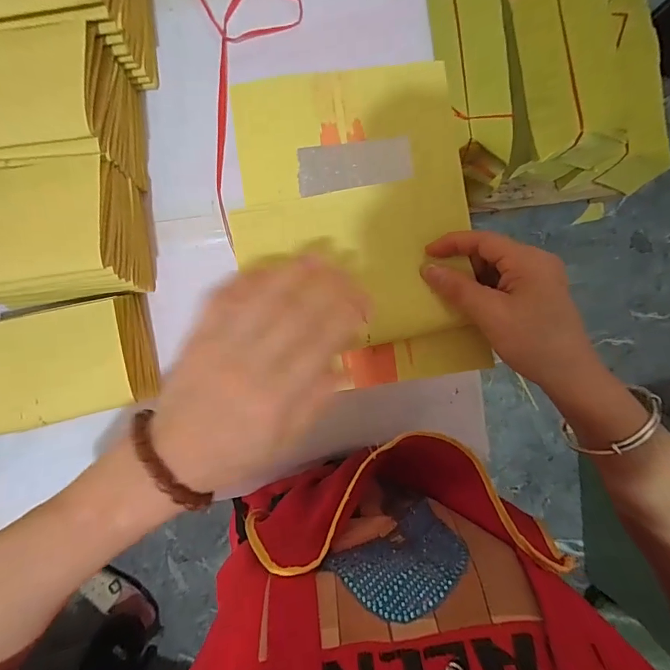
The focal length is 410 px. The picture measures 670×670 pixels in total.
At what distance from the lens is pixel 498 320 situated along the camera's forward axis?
9.95 inches

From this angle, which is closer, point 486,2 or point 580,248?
point 486,2

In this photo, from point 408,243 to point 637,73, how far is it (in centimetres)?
132.0

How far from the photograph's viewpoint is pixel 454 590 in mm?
220

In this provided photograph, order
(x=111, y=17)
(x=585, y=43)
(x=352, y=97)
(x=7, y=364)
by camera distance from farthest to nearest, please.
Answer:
1. (x=585, y=43)
2. (x=7, y=364)
3. (x=111, y=17)
4. (x=352, y=97)

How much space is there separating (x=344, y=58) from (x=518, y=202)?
96.2 centimetres

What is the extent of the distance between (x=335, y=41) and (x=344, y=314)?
16.27 inches

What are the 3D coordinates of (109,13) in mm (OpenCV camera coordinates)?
(-213, -304, 359)

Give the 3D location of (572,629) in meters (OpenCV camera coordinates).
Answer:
(0.109, 0.133, 0.200)

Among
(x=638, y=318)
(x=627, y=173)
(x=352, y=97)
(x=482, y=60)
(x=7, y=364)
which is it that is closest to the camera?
(x=352, y=97)

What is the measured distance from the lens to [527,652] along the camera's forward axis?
0.191 metres

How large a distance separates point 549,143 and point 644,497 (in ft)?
3.540

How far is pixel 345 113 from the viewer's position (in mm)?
281

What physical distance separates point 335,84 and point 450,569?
1.031 ft

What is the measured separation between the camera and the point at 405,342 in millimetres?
296

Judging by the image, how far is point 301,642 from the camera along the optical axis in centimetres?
20.6

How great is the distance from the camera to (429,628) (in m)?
0.208

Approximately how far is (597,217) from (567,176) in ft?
0.893

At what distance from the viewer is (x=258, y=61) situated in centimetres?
45.2

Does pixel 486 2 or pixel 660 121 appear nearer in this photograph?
pixel 486 2

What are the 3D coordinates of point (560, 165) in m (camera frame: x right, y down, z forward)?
(0.691, -0.526, 1.209)

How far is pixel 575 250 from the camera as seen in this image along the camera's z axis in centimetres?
142.4

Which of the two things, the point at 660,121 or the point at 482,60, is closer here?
the point at 482,60
